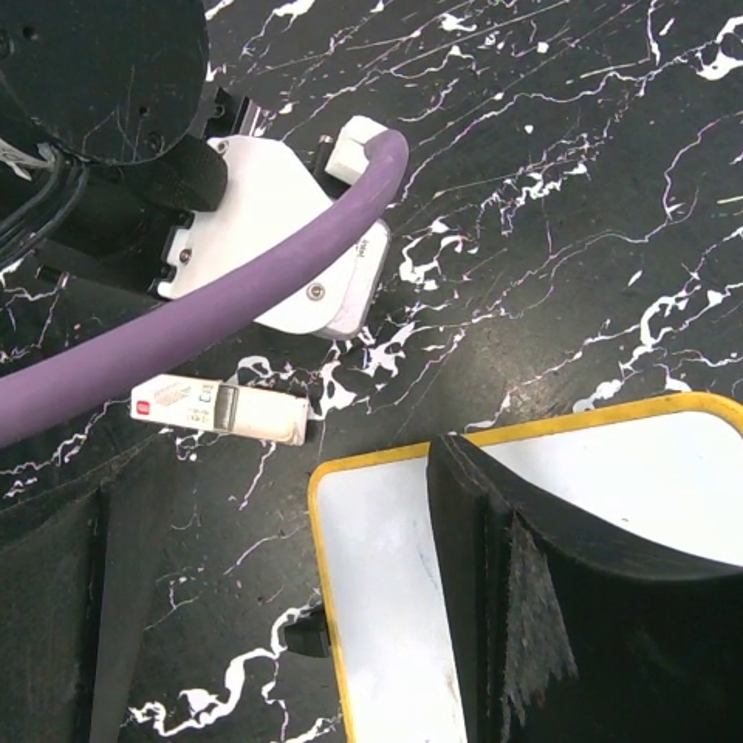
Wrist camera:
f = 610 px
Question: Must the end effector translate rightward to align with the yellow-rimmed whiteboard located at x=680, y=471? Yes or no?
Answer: yes

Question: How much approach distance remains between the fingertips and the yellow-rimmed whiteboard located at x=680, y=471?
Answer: 1.5cm from the fingertips.

